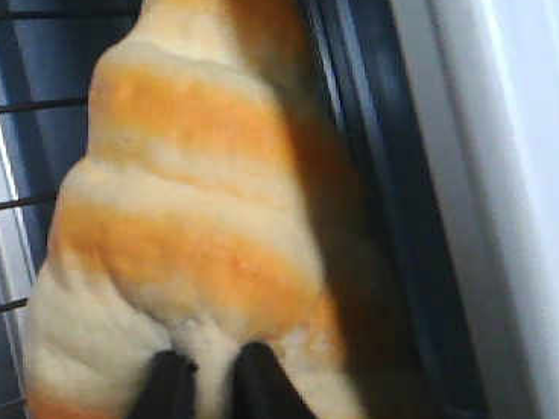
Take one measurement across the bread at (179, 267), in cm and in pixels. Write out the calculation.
True size ~ 5.7 cm
Opposite edges: (31, 319), (362, 203)
Size in pixels = sqrt((362 - 31)**2 + (319 - 203)**2) = 351 px
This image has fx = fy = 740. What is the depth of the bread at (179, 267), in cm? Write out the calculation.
Depth = focal length * true size / size in pixels = 740 * 5.7 / 351 = 12.0 cm
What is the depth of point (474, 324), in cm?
10.2
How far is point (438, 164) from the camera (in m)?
0.101
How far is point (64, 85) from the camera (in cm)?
24.5
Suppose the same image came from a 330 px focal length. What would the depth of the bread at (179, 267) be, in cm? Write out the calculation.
Depth = focal length * true size / size in pixels = 330 * 5.7 / 351 = 5.4 cm
